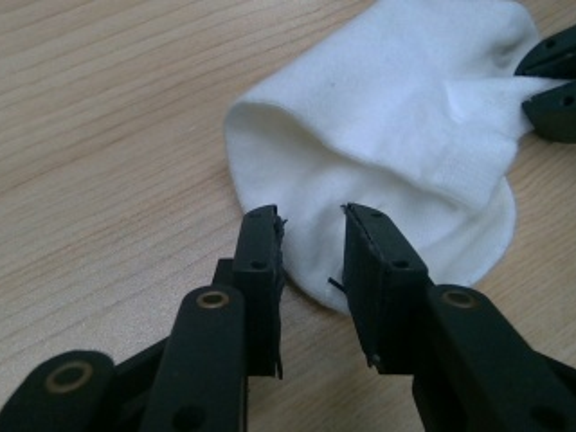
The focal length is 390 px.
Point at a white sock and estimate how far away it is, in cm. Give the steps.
Pixel: (382, 126)
Opposite edges: (333, 35), (491, 265)
Apparent span = √((491 − 333)² + (265 − 35)²) = 279 px
Physical span ≈ 7.9 cm
Distance from the camera = focal length × physical span ÷ apparent span = 390 × 7.9 ÷ 279 = 11.0 cm
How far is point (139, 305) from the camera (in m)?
0.11
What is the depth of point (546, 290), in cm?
11.4
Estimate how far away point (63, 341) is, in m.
0.10
